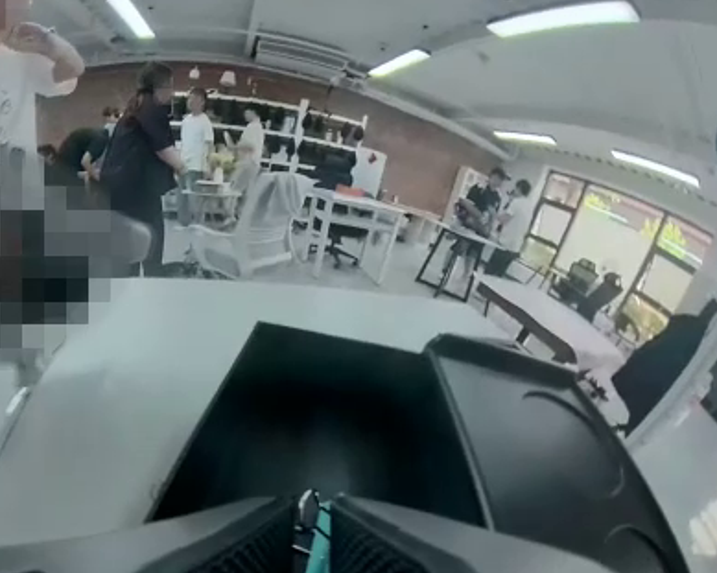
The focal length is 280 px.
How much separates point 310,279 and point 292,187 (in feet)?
4.78

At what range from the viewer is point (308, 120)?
4200mm

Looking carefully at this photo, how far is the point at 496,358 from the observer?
0.19 m

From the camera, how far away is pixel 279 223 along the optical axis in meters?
1.57

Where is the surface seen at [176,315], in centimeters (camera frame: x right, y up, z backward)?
(-19.6, -2.4, -26.0)

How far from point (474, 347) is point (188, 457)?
18.4 cm

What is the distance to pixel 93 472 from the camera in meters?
0.09

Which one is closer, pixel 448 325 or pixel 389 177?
pixel 448 325

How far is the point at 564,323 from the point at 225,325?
150.0 centimetres

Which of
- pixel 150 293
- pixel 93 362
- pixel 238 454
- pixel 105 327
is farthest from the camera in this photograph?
pixel 150 293

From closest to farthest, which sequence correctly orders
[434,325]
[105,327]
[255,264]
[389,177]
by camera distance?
[105,327] → [434,325] → [255,264] → [389,177]

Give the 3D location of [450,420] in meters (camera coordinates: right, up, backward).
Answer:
(0.050, -0.068, -0.132)

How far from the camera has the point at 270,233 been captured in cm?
156.4

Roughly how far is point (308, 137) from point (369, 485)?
4.91 meters

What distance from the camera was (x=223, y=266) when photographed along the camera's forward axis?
141.9cm

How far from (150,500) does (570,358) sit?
1.27 metres

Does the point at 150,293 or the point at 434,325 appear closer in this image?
the point at 150,293

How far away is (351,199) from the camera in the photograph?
2.71 meters

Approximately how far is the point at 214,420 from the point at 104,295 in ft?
0.94

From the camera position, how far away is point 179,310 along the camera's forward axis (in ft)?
0.89

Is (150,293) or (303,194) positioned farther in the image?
(303,194)

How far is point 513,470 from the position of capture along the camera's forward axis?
106 millimetres

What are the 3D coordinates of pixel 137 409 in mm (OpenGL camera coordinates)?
(-155, -80, -143)
